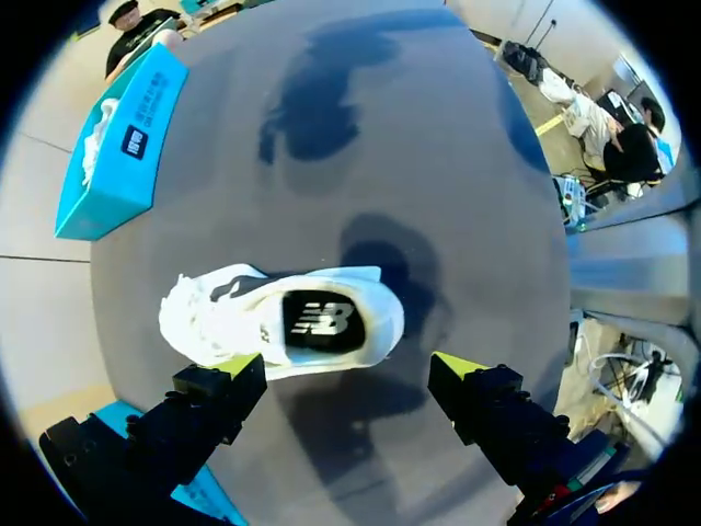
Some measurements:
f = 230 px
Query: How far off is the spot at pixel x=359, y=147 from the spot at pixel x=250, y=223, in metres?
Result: about 0.161 metres
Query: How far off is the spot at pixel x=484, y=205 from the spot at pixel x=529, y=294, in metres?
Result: about 0.129 metres
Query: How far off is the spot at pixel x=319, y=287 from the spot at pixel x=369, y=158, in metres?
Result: about 0.172 metres
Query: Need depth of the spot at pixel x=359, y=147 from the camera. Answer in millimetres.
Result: about 253 millimetres
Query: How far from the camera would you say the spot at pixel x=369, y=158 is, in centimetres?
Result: about 25.1 centimetres
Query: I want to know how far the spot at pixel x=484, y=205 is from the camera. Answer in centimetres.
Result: about 23.9 centimetres
